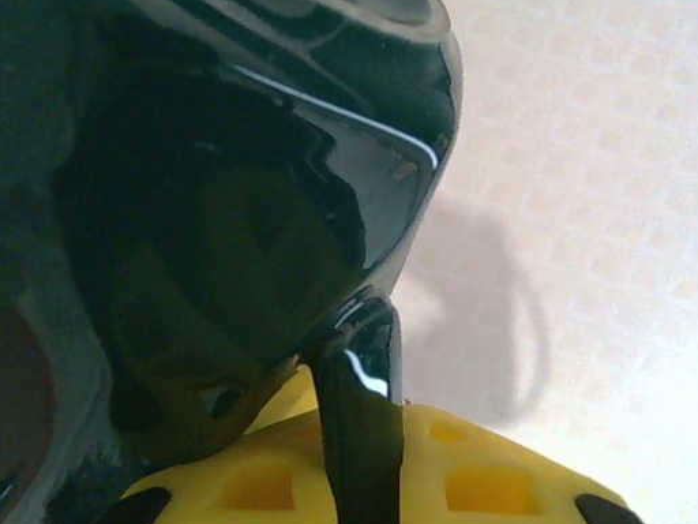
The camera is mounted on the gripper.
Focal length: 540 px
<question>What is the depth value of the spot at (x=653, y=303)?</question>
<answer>600 mm.</answer>
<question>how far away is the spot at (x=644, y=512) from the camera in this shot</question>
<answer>595 mm.</answer>
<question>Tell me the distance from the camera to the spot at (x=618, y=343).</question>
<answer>606 mm.</answer>
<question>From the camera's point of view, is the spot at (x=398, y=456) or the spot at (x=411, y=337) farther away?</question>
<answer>The spot at (x=411, y=337).</answer>
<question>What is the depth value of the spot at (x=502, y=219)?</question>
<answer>636 mm.</answer>
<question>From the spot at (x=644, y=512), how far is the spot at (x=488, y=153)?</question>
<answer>456 mm.</answer>
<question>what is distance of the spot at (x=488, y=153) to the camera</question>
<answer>644 mm.</answer>
